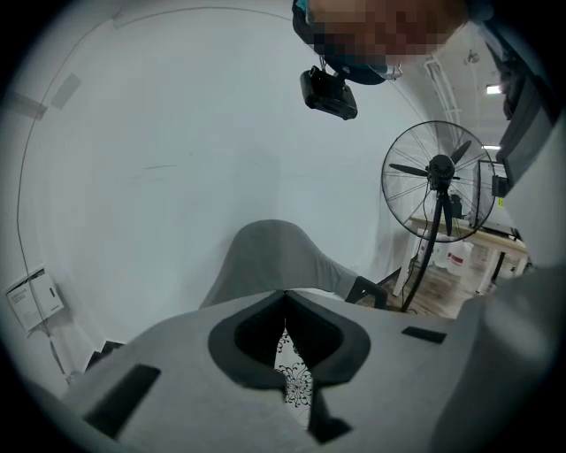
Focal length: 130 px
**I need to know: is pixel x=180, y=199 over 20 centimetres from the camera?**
Yes.

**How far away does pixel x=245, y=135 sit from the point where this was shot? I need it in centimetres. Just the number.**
46

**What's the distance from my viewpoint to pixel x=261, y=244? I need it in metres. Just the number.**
0.45

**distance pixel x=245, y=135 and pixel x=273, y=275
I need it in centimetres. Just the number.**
55

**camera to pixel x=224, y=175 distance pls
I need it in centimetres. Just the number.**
46

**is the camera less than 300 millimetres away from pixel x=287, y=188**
No.

